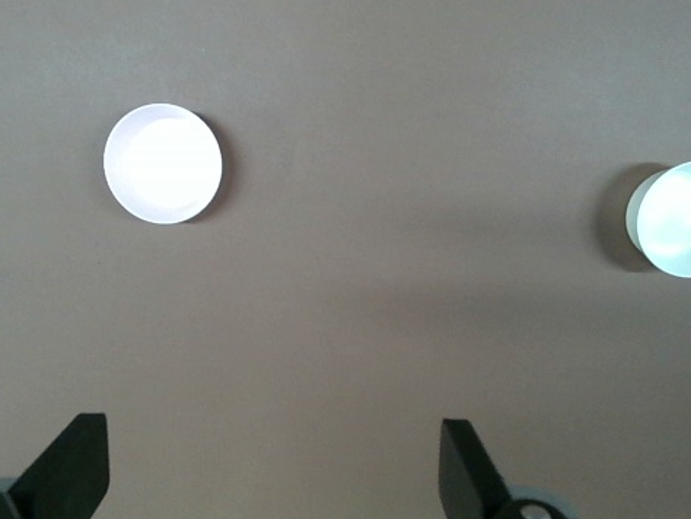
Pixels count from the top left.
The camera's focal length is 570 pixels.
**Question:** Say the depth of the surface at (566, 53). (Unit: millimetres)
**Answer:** 588

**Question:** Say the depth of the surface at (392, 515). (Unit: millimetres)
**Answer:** 687

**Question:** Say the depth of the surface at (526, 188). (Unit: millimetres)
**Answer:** 615

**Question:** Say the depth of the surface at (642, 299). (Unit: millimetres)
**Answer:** 644

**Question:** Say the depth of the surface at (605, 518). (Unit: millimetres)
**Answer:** 695

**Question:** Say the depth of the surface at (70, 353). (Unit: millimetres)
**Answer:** 635

